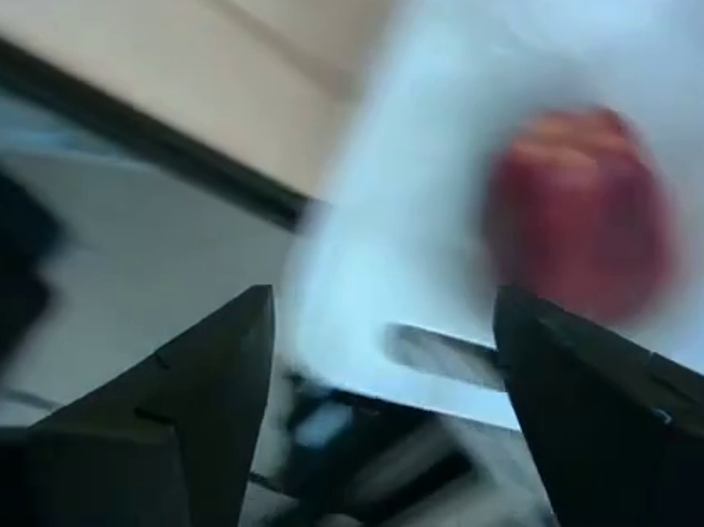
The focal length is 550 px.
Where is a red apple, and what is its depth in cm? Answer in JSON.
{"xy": [575, 214], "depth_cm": 18.5}
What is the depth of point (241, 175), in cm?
22.3
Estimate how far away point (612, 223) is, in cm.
19.0
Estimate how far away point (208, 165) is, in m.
0.221
